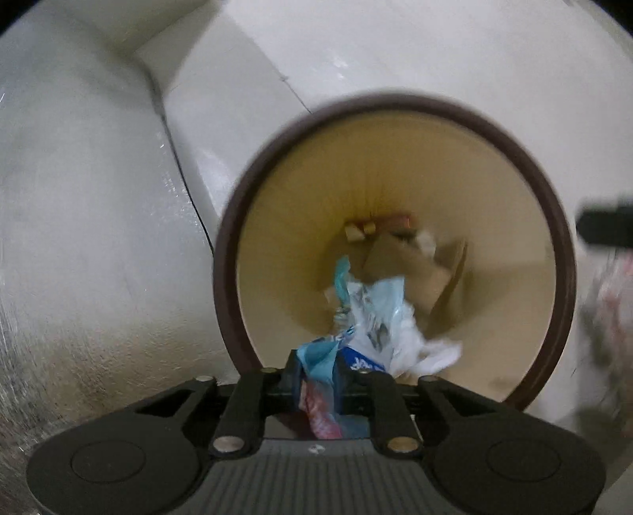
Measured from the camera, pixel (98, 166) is 23.6 cm away.
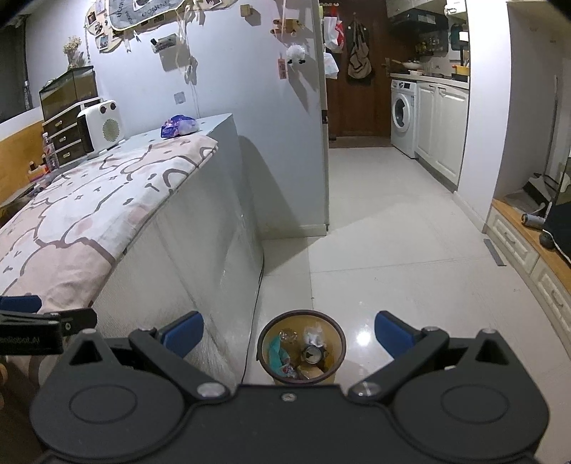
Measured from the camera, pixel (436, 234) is 146.9 cm away.
